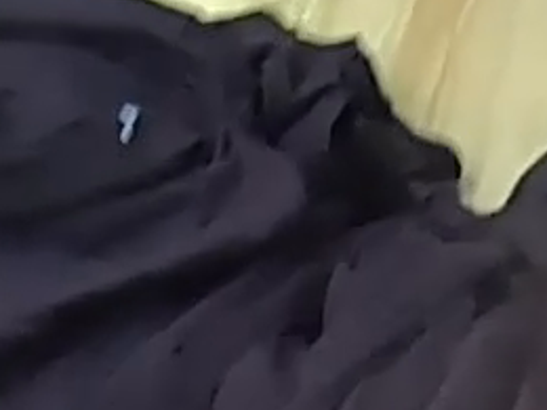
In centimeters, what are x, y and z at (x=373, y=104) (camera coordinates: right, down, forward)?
(6.1, -6.2, 79.7)

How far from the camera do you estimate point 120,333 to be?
587 millimetres

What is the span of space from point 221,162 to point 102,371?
0.142 meters

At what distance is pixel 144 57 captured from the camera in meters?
0.681

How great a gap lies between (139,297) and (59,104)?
110 mm

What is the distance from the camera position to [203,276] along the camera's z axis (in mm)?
610

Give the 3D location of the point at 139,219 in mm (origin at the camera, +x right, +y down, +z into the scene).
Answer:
(-66, 7, 627)

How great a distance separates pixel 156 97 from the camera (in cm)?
66.7

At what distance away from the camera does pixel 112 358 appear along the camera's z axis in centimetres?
58.2

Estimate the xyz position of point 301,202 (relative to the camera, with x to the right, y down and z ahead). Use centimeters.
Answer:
(1.5, -0.1, 68.5)

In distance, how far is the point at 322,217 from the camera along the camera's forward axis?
2.281 ft

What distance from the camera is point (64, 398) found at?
57.0 cm

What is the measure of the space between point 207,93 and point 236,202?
0.073 m

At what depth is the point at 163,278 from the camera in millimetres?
598

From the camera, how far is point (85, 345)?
22.96 inches
